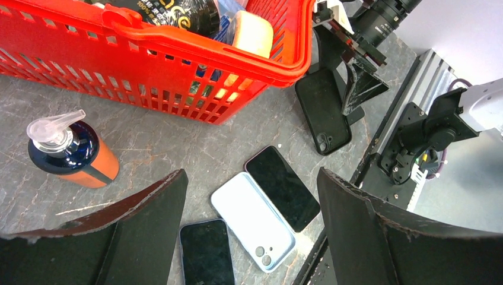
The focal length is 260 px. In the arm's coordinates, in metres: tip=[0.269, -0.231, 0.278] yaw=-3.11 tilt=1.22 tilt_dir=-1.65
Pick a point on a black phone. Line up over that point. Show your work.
Black phone: at (267, 167)
Going straight down, the gripper lands at: (205, 208)
Offset right in the image ≈ 0.102 m
Offset up in the image ≈ 0.069 m
Image right, in the arm's axes = (cos(yaw), sin(yaw)) = (cos(-3.11), sin(-3.11)) = (-1.000, -0.032)
Image up, in the arm's axes = (-sin(yaw), cos(yaw)) = (0.032, -1.000)
Move = offset right × image right + offset up × image up = 0.102 × (-1.000, -0.032) + 0.069 × (0.032, -1.000) = (-0.100, -0.072) m
Goal = tip + move = (0.269, -0.231) + (-0.100, -0.072) = (0.169, -0.303) m
Length of the move = √((-0.100)² + (-0.072)²) = 0.123 m
Lined up already (within 0.02 m)? 0.123 ≥ 0.02, so no
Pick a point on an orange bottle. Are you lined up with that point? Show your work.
Orange bottle: at (70, 154)
Going straight down, the gripper lands at: (205, 208)
Offset right in the image ≈ -0.139 m
Offset up in the image ≈ 0.035 m
Image right, in the arm's axes = (cos(yaw), sin(yaw)) = (cos(-3.11), sin(-3.11)) = (-1.000, -0.032)
Image up, in the arm's axes = (-sin(yaw), cos(yaw)) = (0.032, -1.000)
Move = offset right × image right + offset up × image up = -0.139 × (-1.000, -0.032) + 0.035 × (0.032, -1.000) = (0.140, -0.031) m
Goal = tip + move = (0.269, -0.231) + (0.140, -0.031) = (0.409, -0.262) m
Length of the move = √(0.140² + (-0.031)²) = 0.143 m
Lined up (within 0.02 m)? 0.143 ≥ 0.02, so no
